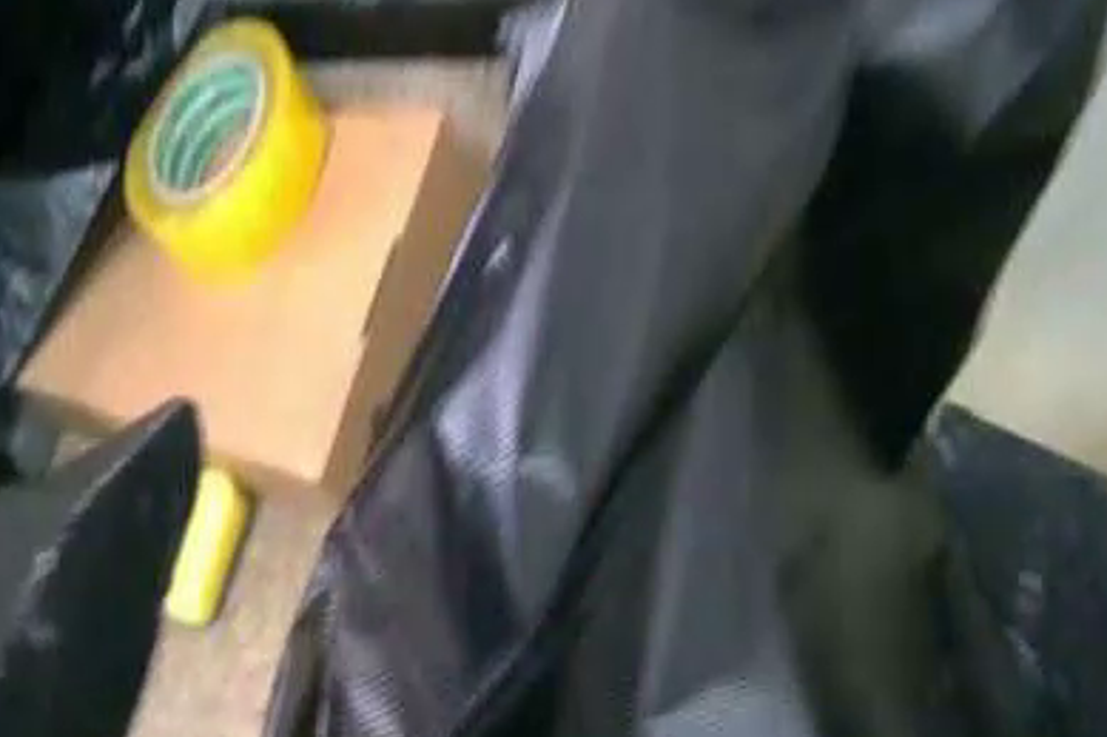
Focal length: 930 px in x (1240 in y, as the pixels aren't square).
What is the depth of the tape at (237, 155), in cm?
60.0
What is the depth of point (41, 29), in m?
0.653
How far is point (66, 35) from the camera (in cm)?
66.2
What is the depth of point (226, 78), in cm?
59.1
